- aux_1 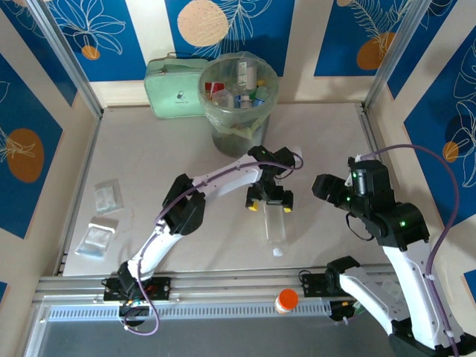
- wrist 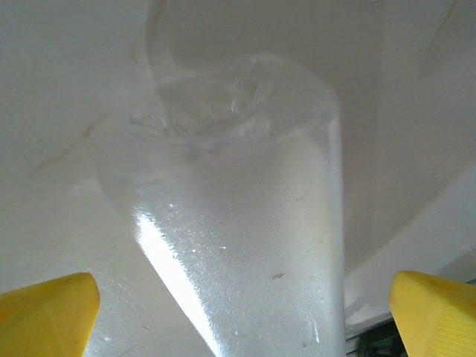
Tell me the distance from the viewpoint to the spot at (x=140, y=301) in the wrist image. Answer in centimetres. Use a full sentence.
The range from the camera to the spot at (x=140, y=301) in the wrist image is 16.0 cm.

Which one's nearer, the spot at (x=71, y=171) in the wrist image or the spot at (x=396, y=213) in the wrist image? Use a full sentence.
Comparing how far the spot at (x=71, y=171) in the wrist image and the spot at (x=396, y=213) in the wrist image are from the camera, the nearer is the spot at (x=71, y=171) in the wrist image.

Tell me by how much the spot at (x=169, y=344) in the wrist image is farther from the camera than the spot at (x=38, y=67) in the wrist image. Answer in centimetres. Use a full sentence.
The distance from the camera to the spot at (x=169, y=344) in the wrist image exceeds that to the spot at (x=38, y=67) in the wrist image by 10.2 cm.

